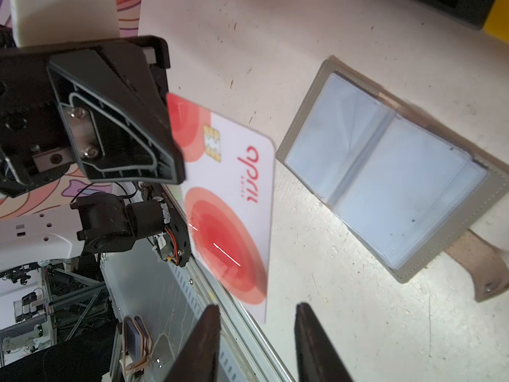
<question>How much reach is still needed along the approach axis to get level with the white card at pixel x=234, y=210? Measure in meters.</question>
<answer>0.019 m</answer>
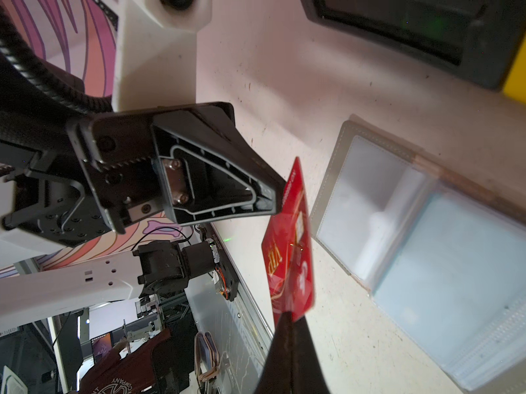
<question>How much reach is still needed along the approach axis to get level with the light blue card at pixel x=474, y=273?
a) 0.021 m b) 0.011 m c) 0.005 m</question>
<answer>a</answer>
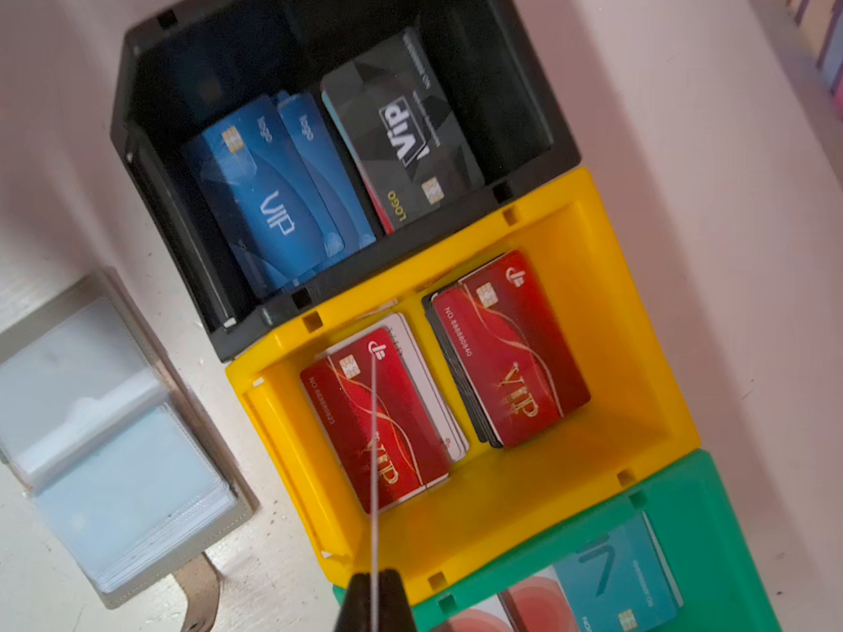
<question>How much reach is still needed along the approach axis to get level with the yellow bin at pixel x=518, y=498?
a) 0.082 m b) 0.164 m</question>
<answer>a</answer>
